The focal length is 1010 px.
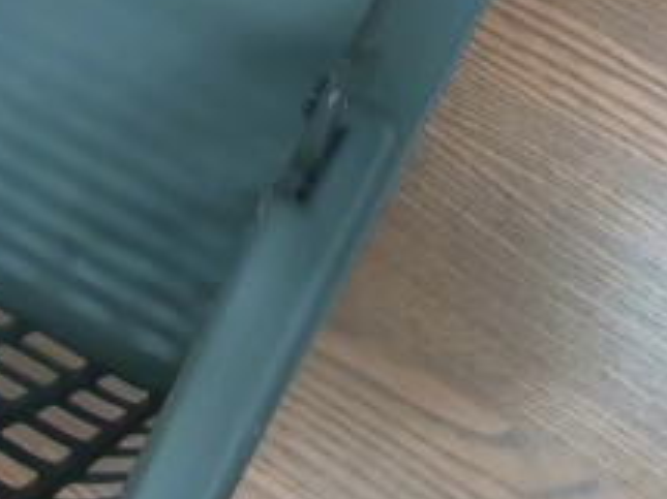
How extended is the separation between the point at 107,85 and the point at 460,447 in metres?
0.223

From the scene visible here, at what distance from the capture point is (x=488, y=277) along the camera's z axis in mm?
430

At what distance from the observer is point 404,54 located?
15.2 cm

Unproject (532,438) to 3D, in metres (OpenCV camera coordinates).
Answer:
(0.085, 0.080, 0.428)

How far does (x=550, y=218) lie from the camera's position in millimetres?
424

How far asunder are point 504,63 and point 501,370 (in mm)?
131

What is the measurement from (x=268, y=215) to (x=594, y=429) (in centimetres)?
30.8

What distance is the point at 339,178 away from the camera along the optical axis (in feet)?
0.491

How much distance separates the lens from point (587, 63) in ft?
1.375

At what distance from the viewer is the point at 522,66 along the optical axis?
0.424 metres

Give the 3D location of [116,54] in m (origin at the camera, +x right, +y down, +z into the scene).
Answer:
(-0.096, -0.088, 0.455)

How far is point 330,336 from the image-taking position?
44.3 cm

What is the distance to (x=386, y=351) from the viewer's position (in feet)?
1.440

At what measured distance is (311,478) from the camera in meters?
0.447

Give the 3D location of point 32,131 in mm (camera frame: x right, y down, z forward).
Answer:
(-135, -54, 464)

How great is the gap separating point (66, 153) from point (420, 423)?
198 mm
